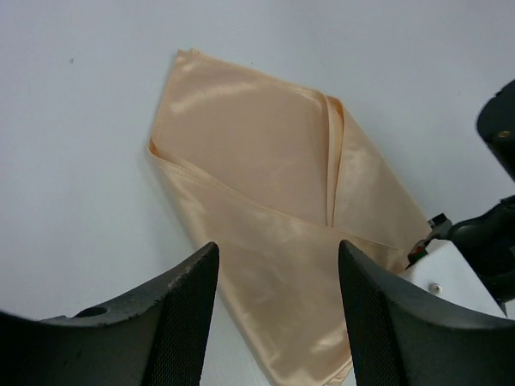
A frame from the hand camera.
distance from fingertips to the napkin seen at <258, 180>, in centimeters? Around 18.9 cm.
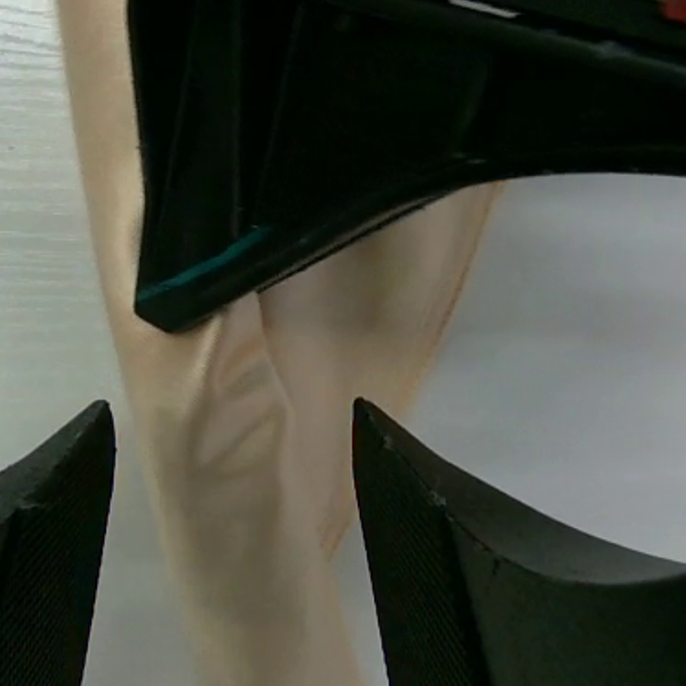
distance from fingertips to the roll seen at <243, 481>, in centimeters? Around 2.8 cm.
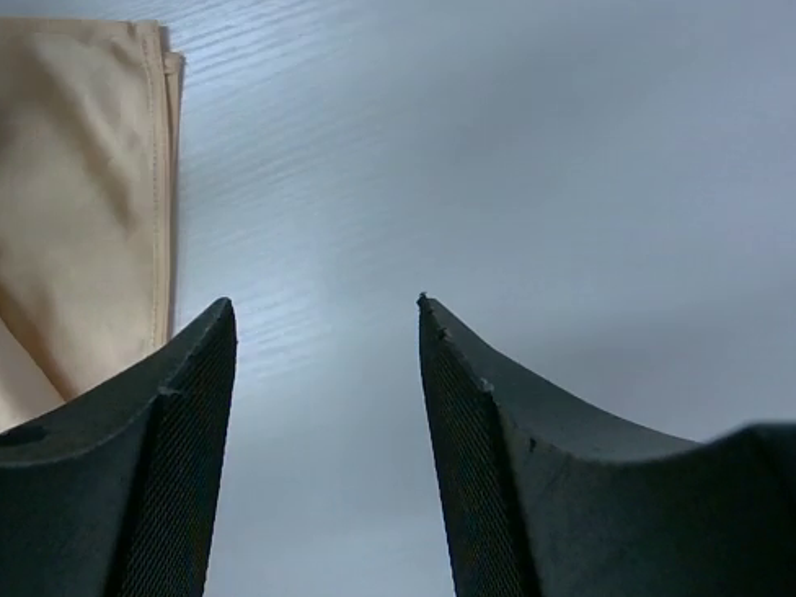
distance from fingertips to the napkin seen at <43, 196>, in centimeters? Around 18.2 cm.
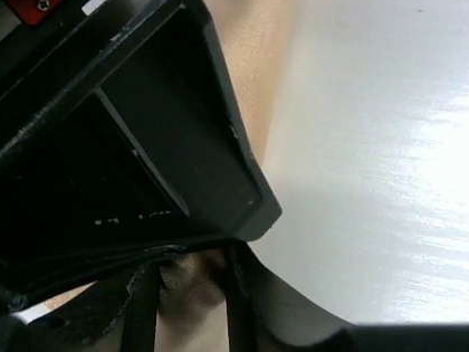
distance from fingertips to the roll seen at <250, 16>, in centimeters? Around 7.5 cm.
